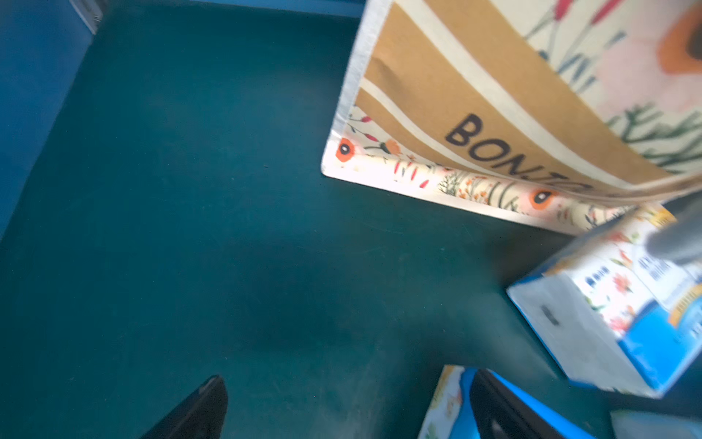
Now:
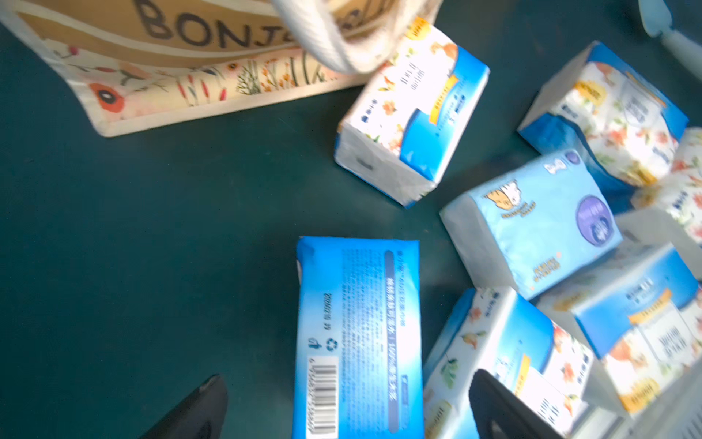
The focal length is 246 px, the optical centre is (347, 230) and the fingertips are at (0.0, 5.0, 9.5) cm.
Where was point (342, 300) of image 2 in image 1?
out of view
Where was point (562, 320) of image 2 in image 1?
out of view
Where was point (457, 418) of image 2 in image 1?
out of view
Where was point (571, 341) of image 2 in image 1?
out of view
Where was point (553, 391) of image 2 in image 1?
out of view
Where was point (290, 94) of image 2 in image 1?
[479, 208]
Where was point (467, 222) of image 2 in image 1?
out of view
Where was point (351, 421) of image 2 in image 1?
out of view
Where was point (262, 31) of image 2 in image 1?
[547, 174]
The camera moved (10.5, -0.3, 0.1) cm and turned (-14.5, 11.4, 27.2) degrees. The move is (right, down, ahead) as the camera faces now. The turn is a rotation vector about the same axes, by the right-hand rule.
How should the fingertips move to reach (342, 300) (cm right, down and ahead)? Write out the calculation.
In image 1: out of view, so can't triangulate
Depth by eye ≈ 16.5 cm
Right of the camera ≈ -0.3 cm
Down from the camera ≈ 4.4 cm
From the fingertips = (right, down, depth) − fingertips = (-0.3, 4.4, 16.5) − (0.0, 5.0, 9.5) = (-0.3, -0.6, 7.0) cm
If I closed now, would that point be between the fingertips? no
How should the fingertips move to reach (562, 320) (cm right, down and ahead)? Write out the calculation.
In image 1: out of view, so can't triangulate
Depth by eye ≈ 21.2 cm
Right of the camera ≈ 18.6 cm
Down from the camera ≈ 7.2 cm
From the fingertips = (right, down, depth) − fingertips = (18.6, 7.2, 21.2) − (0.0, 5.0, 9.5) = (18.6, 2.2, 11.7) cm
If I closed now, would that point be between the fingertips? no
